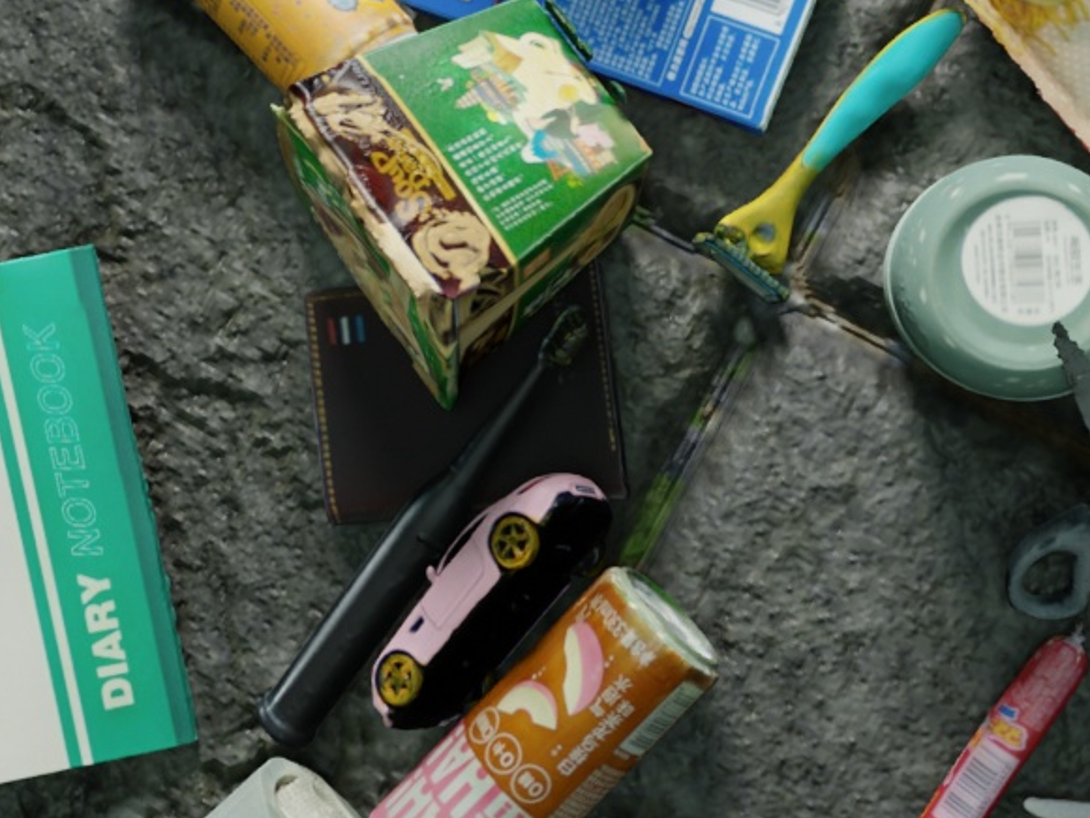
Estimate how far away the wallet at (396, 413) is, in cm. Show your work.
Edge pixels: (315, 407), (615, 378)
Physical span across the line of sight: about 12.0 cm
Span in pixels = sqrt((615 - 315)^2 + (407 - 378)^2) = 301 px
Focal length: about 1720 px
Distance = focal length * physical span / span in pixels = 1720 * 12.0 / 301 = 68.6 cm
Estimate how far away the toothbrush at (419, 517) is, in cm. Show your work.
Edge pixels: (585, 312), (273, 739)
Physical span across the line of sight: about 20.3 cm
Span in pixels = sqrt((585 - 273)^2 + (739 - 312)^2) = 529 px
Distance = focal length * physical span / span in pixels = 1720 * 20.3 / 529 = 66.0 cm
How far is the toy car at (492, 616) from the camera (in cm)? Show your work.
Edge pixels: (590, 480), (382, 719)
Physical span across the line of sight: about 12.1 cm
Span in pixels = sqrt((590 - 382)^2 + (719 - 480)^2) = 317 px
Distance = focal length * physical span / span in pixels = 1720 * 12.1 / 317 = 65.7 cm
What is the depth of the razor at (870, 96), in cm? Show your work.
Edge pixels: (963, 16), (719, 264)
Physical span across the line of sight: about 13.3 cm
Span in pixels = sqrt((963 - 719)^2 + (264 - 16)^2) = 348 px
Distance = focal length * physical span / span in pixels = 1720 * 13.3 / 348 = 65.7 cm
